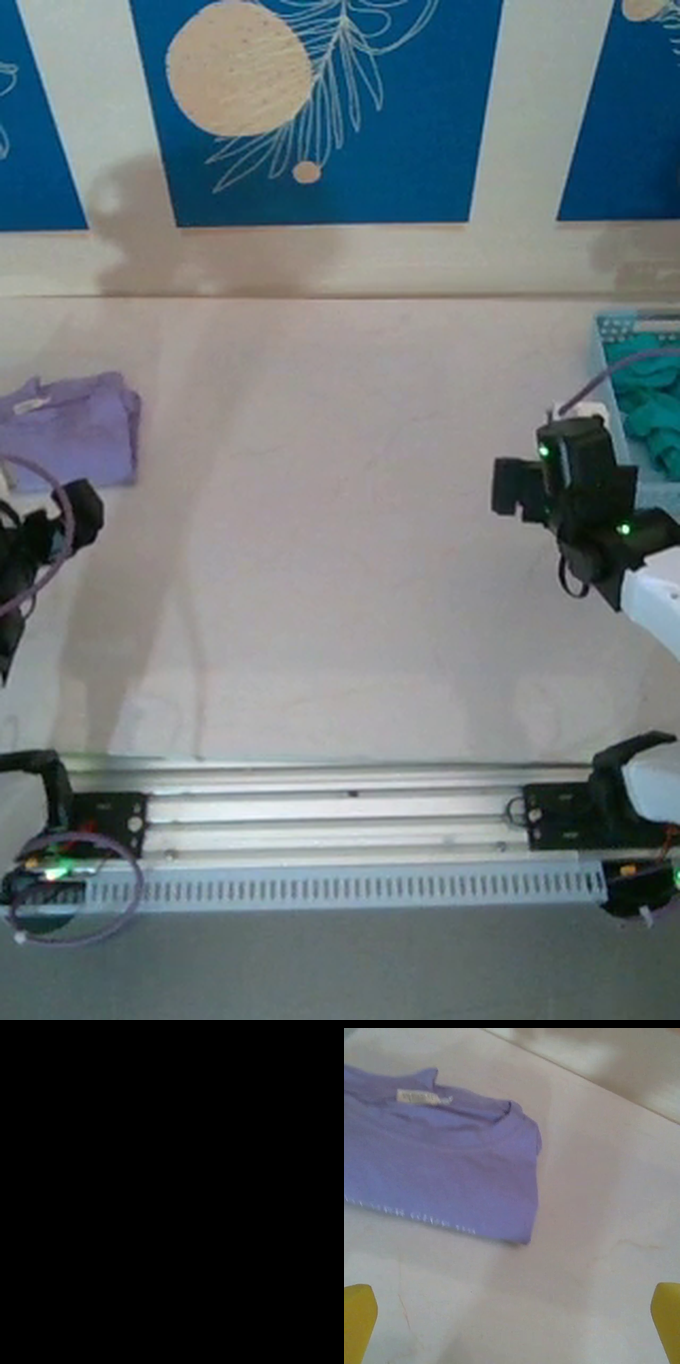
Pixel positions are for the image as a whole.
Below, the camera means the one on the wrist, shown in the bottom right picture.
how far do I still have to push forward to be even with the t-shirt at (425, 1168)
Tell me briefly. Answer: The approach depth from the fingertips to the t-shirt at (425, 1168) is about 6.1 inches.
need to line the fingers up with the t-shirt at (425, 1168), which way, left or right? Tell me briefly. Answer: To line up with the t-shirt at (425, 1168), the gripper must shift left.
